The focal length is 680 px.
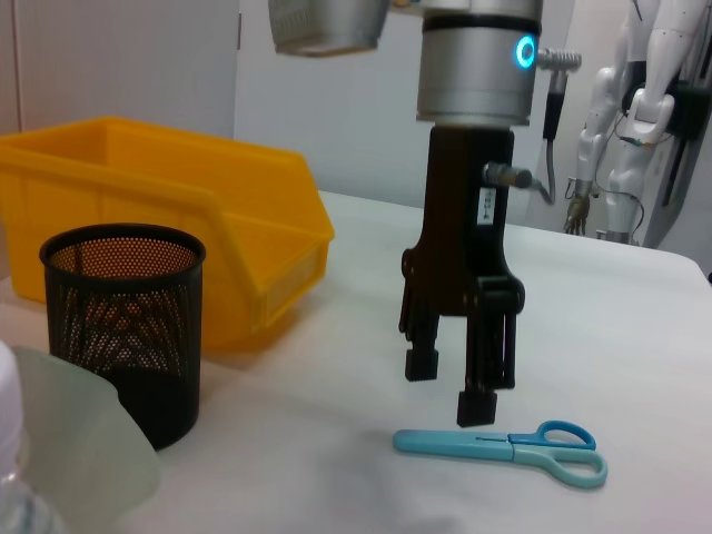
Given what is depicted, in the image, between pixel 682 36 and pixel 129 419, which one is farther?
pixel 682 36

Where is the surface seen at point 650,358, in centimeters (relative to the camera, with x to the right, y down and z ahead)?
(23.8, 7.0, 53.9)

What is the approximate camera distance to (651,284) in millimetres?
691

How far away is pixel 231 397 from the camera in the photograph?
42.8 centimetres

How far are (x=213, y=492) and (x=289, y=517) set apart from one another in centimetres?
4.3

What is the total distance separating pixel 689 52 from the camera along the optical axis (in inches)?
69.11

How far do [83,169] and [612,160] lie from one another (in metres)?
2.061

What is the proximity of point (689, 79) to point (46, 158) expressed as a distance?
193.5 centimetres

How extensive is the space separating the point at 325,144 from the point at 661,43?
1245 millimetres

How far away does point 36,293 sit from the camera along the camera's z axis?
0.514 m

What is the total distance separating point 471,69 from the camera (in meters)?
0.296

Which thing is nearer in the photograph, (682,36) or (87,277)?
(87,277)

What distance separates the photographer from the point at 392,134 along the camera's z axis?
34.46 inches

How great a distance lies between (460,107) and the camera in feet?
0.988

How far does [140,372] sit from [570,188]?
2261mm

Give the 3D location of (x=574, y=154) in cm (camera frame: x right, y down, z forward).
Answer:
(79.9, -40.9, 240.9)

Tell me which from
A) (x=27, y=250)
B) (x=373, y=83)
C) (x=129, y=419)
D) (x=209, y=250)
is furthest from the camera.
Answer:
(x=373, y=83)

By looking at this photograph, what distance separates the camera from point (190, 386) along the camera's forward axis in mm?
383

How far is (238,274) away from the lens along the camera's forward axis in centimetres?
43.6

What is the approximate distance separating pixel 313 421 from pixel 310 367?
6.3cm

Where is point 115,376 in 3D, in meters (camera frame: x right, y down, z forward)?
(-0.119, 0.055, 0.348)

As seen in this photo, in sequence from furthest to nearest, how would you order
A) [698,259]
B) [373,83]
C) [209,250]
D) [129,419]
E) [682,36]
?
1. [698,259]
2. [682,36]
3. [373,83]
4. [209,250]
5. [129,419]

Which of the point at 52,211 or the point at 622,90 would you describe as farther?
the point at 622,90
